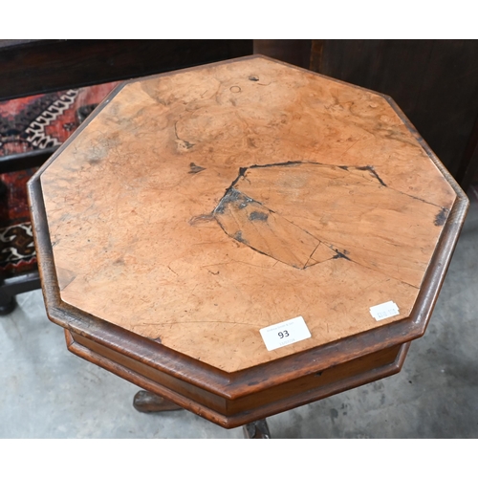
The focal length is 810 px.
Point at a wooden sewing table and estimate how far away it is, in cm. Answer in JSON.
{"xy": [243, 236], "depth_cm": 86.4}
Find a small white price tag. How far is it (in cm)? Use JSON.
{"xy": [285, 333], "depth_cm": 78.0}
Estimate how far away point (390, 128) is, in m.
0.99
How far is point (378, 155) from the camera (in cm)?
95.3
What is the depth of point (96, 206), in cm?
89.6
